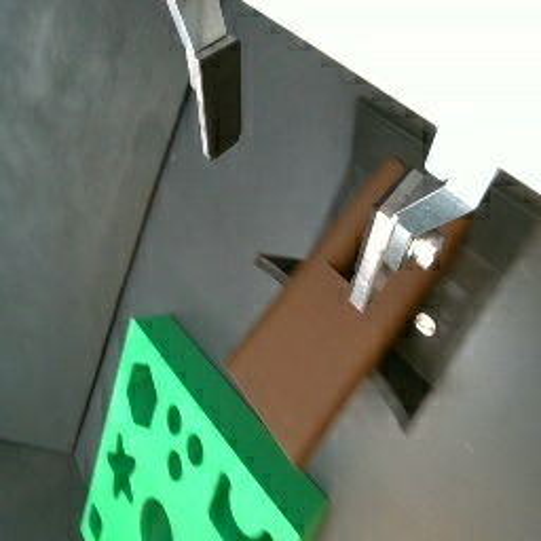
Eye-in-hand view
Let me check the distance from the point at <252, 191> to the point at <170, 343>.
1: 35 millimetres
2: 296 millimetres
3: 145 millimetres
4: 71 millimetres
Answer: 3
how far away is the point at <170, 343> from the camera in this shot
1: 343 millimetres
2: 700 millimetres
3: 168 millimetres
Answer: 1
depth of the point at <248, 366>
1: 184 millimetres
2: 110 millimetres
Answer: 1
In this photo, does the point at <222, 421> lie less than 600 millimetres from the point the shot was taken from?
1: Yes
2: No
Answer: 1
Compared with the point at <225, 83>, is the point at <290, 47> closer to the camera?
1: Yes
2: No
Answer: 2
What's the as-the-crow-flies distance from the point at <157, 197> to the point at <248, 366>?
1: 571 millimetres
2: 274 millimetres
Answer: 2
